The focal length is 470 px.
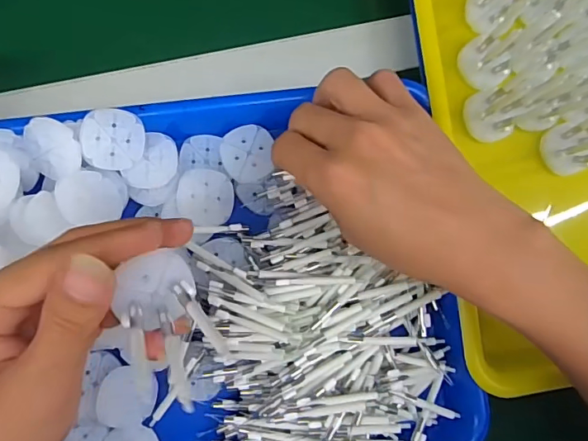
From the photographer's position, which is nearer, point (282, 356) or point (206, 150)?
point (282, 356)

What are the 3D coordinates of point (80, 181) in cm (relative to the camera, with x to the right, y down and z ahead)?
(-12.5, -2.3, 27.2)

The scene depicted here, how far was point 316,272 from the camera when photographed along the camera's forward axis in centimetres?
29.7

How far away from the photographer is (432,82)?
30.4 cm

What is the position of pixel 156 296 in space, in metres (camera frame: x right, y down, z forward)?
(-0.061, 0.034, 0.205)

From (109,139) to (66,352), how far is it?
13.8 centimetres

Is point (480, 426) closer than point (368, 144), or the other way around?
point (368, 144)

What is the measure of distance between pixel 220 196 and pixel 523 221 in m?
0.176

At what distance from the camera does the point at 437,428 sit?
0.303 metres

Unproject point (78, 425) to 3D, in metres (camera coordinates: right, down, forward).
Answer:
(-0.130, 0.124, 0.282)

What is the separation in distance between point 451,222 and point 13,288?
0.617ft

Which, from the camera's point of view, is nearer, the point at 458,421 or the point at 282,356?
the point at 282,356

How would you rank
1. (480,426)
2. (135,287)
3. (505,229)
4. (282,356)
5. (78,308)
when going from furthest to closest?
(480,426), (282,356), (505,229), (135,287), (78,308)

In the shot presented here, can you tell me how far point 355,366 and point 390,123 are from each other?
0.149 metres

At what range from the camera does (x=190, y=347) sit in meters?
0.287

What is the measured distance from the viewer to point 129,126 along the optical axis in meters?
0.279

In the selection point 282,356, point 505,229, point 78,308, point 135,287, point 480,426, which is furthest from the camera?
point 480,426

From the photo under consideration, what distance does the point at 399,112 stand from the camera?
0.240 m

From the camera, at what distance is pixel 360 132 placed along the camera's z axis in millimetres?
229

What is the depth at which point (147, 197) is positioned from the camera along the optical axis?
11.76 inches

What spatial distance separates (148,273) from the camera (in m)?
0.201

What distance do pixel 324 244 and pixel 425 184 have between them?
0.092 meters

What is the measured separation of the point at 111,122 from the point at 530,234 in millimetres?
236
